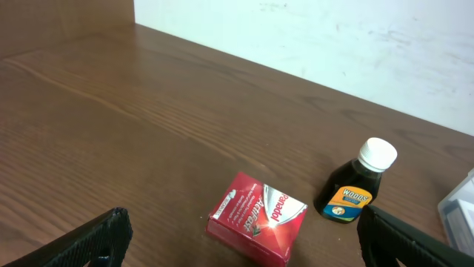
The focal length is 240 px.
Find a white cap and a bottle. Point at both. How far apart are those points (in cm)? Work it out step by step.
White cap: at (378, 154), depth: about 23.1 cm
Bottle: at (349, 191), depth: about 25.9 cm
Gap across the image: about 4.5 cm
Depth gap = 25.9 - 23.1 = 2.8 cm
Distance = sqrt(gap across the image^2 + depth gap^2) = sqrt(4.5^2 + 2.8^2) = 5.3 cm
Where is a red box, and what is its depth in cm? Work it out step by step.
Location: (255, 217)
Edge pixels: (219, 202), (293, 239)
Size in pixels = sqrt((293 - 219)^2 + (239 - 202)^2) = 83 px
Actual size: about 8.1 cm
Depth = focal length * actual size / size in pixels = 240 * 8.1 / 83 = 23.4 cm
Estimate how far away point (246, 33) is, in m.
0.595
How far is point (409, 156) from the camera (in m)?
0.429
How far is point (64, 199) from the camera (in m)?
0.251
